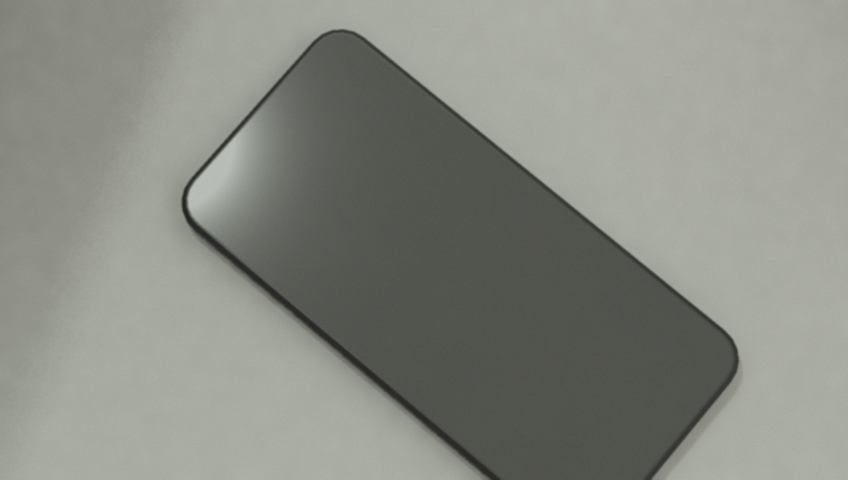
How far back from the lens is the phone at (456, 275), in centimetres? Answer in a sentence. -> The depth is 55.1 centimeters.
How far back from the lens is point (680, 449), in centimetres? Answer in a sentence. -> The depth is 55.0 centimeters.
How far back from the lens is point (346, 291), in centimetres? Answer in a sentence. -> The depth is 55.0 centimeters.
How far back from the lens is point (286, 268), in centimetres? Answer in a sentence. -> The depth is 55.2 centimeters.
How far back from the lens is point (389, 106), in centimetres? Answer in a sentence. -> The depth is 56.1 centimeters.
How far back from the lens is point (392, 142), in centimetres? Answer in a sentence. -> The depth is 55.9 centimeters.
